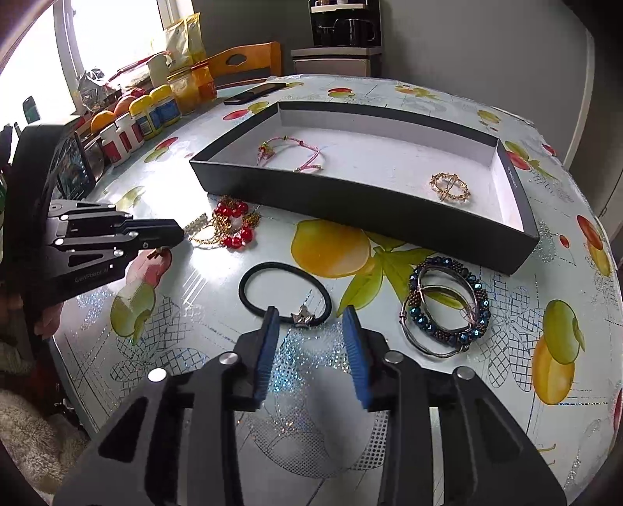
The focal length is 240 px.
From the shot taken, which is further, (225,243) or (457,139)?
(457,139)

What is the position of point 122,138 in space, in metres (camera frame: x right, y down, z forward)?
(-0.402, -0.253, 0.352)

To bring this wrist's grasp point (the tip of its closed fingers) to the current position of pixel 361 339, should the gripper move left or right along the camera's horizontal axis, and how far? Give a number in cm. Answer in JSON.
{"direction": "right", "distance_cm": 1.9}

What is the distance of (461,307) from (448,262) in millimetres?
31

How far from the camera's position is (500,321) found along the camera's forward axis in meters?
0.114

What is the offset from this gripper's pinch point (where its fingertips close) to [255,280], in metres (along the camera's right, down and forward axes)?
(-0.036, -0.020, 0.027)

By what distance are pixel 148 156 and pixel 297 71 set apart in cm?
96.5

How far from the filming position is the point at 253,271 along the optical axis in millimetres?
160

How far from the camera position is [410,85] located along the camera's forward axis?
0.456 m

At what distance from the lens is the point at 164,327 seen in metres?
0.139

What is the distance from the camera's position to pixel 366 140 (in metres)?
0.254

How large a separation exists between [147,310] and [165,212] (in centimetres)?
11.8

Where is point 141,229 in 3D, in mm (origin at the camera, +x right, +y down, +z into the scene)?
(-130, -20, 153)

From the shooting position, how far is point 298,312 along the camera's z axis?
0.458 ft

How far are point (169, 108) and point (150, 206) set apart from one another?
392 millimetres

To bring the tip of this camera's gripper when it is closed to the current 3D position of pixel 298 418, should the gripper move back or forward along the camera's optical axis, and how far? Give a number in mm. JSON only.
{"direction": "back", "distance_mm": 28}

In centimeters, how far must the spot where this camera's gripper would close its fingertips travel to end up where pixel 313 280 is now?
3.0

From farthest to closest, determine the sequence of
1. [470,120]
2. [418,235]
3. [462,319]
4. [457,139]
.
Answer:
[470,120] → [457,139] → [418,235] → [462,319]

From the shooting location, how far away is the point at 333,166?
0.732 ft

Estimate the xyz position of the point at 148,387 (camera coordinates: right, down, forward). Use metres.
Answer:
(-0.049, 0.040, 0.053)

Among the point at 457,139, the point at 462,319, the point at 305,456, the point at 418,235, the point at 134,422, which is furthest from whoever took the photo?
the point at 457,139

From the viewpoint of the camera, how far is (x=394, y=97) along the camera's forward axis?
1.245ft

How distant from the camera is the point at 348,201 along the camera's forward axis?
156 mm

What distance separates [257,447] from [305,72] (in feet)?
4.263

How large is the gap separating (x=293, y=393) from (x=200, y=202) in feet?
0.642

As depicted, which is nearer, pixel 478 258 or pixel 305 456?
pixel 305 456

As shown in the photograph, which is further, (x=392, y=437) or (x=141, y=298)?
(x=141, y=298)
